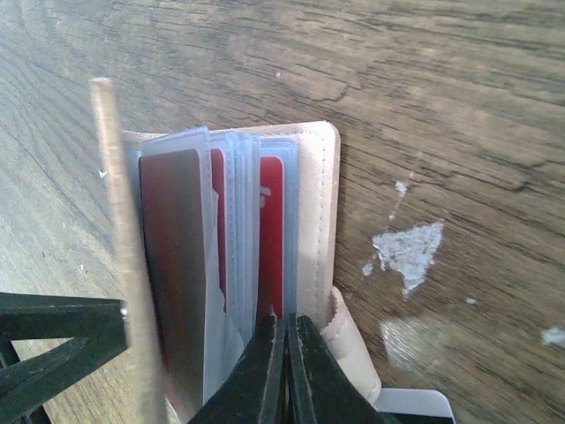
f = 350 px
estimated depth of the spot at 408,384 (cm): 8
camera depth of the spot at 440,164 (cm): 7
the spot at 116,289 distance to camera (cm): 17
farther object (the spot at 23,52 | the spot at 405,380): spot at 23,52
